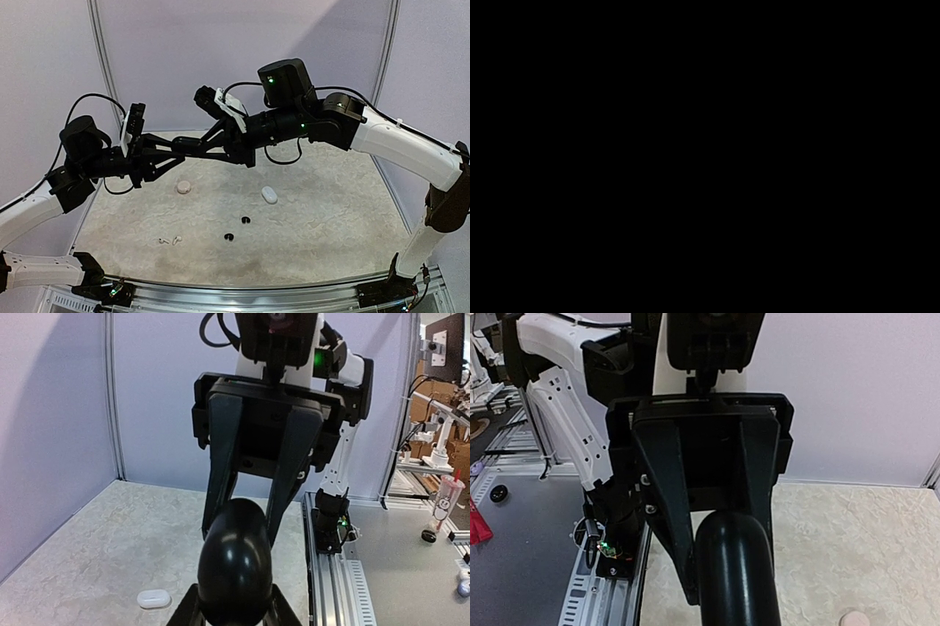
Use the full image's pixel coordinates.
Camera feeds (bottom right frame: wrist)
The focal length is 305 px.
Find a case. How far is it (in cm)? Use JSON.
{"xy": [739, 601], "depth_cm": 8.0}
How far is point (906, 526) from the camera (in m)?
0.619
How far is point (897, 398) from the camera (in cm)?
58.2
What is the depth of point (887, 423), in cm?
63.5
